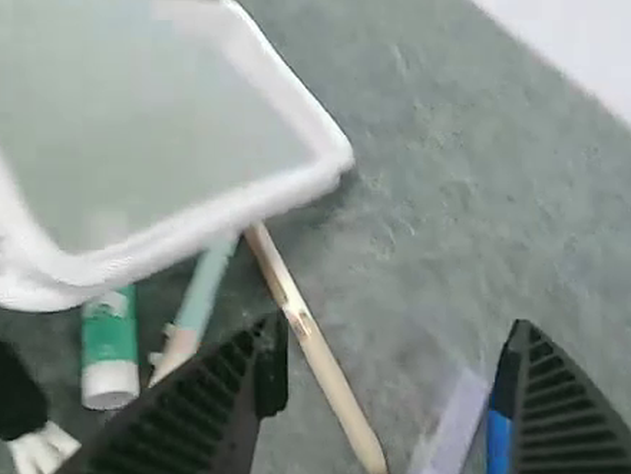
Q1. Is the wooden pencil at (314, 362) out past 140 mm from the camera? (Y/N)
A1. Y

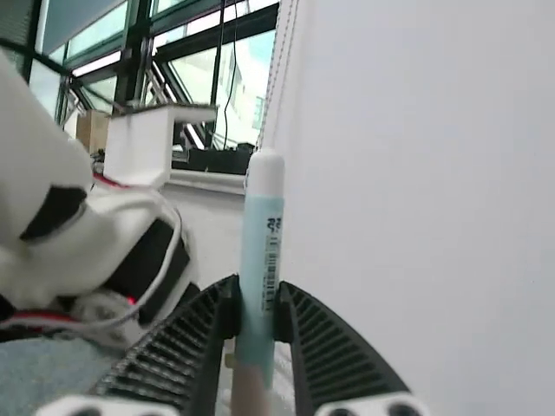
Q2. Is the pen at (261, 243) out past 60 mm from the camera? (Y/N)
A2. Y

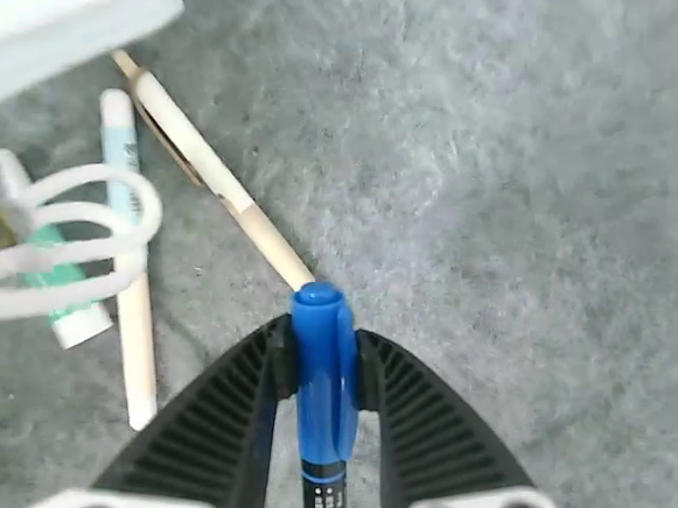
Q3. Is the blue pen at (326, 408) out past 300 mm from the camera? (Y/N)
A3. N

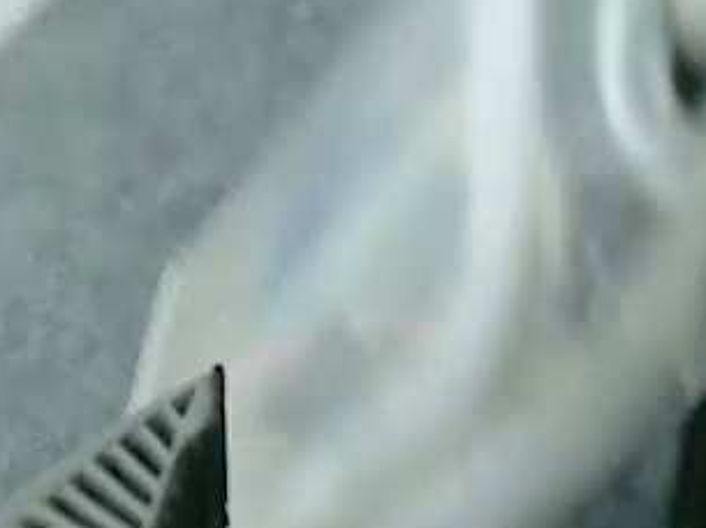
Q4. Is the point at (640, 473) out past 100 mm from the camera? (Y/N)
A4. Y

